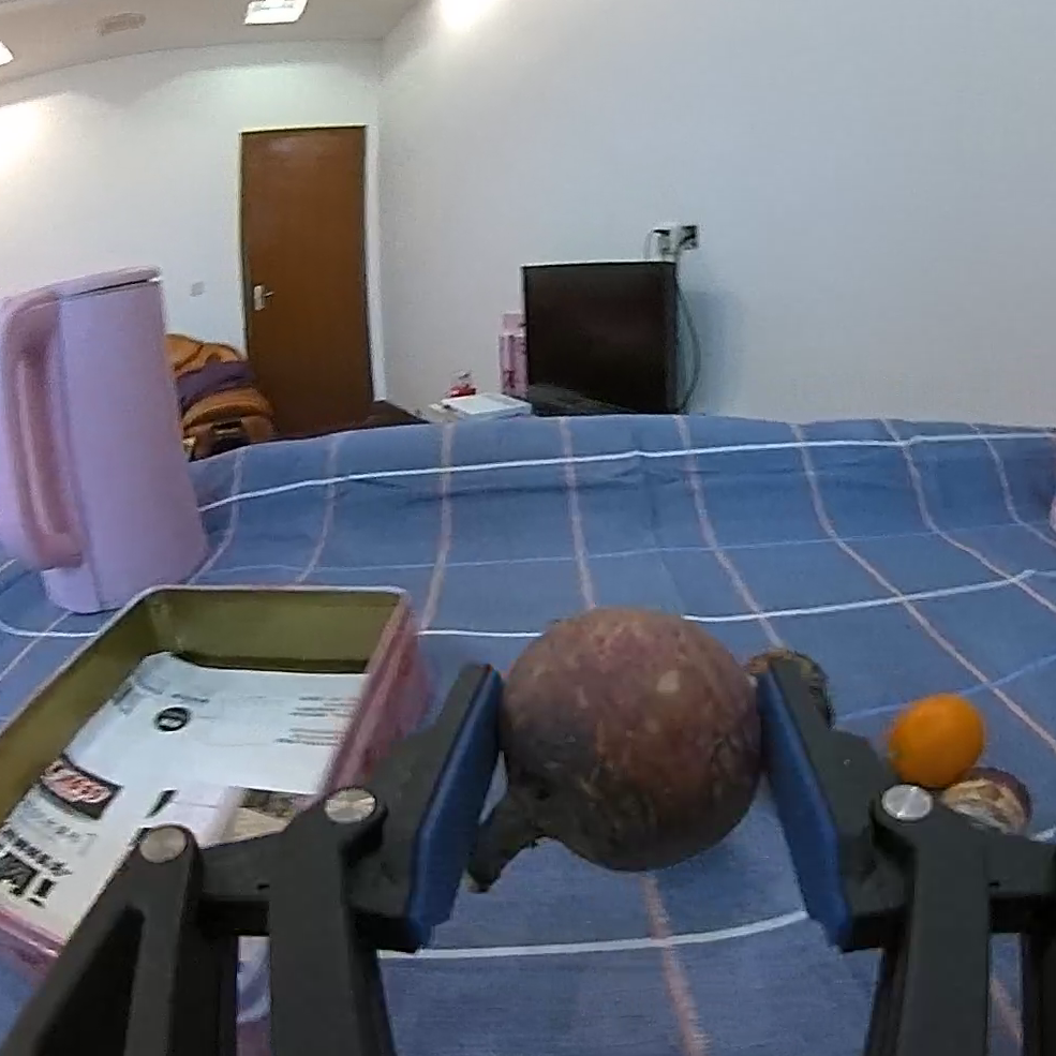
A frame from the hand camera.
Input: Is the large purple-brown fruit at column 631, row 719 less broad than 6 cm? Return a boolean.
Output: true
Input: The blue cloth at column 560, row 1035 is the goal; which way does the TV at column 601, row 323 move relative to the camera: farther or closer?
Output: closer
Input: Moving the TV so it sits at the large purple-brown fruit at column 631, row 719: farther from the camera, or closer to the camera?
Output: closer
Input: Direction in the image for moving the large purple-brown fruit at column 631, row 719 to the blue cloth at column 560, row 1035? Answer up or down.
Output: down
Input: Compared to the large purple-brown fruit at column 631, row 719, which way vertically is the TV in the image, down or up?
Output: up
